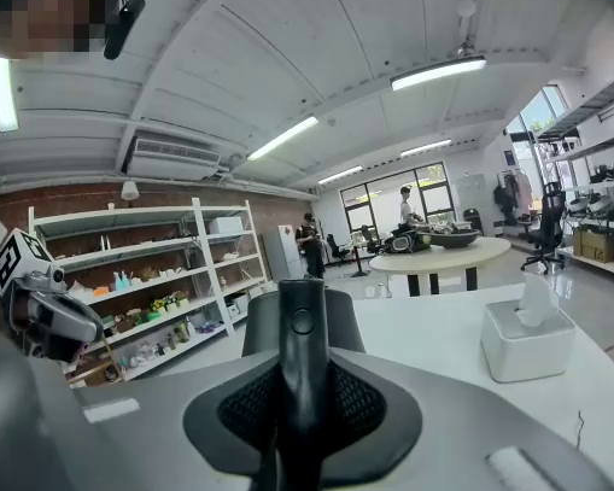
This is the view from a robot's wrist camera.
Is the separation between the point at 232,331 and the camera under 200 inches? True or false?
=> true
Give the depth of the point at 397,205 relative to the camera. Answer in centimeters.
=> The depth is 465.6 centimeters.
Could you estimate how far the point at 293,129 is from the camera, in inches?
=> 85.5 inches from the camera.
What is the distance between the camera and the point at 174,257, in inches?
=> 94.1 inches or so.
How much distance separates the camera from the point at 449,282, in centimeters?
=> Around 219.6 centimeters.
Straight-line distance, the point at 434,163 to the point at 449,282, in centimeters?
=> That's roughly 347.7 centimeters.
